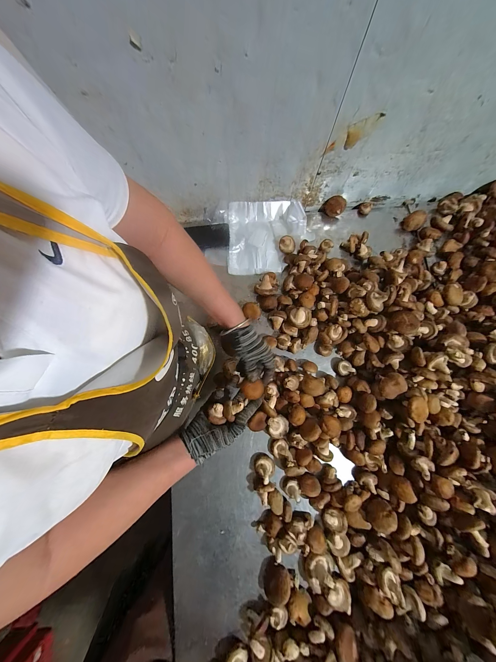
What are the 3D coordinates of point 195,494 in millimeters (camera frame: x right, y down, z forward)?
(-124, 387, 523)

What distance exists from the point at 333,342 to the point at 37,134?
57.7 cm

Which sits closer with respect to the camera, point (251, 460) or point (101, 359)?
point (101, 359)

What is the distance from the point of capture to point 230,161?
519 mm

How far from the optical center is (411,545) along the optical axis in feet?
1.391

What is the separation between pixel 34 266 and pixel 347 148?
24.98 inches

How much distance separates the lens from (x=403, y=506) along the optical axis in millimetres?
470

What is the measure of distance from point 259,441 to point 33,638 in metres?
1.373

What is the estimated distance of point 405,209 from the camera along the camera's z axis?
668 mm

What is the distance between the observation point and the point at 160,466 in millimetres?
355

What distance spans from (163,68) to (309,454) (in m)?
0.762

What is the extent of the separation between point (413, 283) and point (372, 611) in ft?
2.314

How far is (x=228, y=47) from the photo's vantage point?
1.089 feet

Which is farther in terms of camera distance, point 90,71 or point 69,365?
point 90,71

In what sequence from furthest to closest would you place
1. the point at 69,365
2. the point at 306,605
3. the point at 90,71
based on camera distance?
the point at 306,605 > the point at 90,71 > the point at 69,365

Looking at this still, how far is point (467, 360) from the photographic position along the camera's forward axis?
45.9 centimetres

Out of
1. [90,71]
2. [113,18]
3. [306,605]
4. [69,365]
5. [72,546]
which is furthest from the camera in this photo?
[306,605]

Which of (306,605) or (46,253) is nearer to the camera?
(46,253)

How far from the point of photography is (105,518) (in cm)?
28.8

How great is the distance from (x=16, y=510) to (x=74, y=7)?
0.547 metres

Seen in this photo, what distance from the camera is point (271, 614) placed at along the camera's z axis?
440 mm

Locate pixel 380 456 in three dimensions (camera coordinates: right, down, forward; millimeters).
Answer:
(311, 295, 517)

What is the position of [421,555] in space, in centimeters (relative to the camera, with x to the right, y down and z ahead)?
(32.6, 42.3, 41.5)
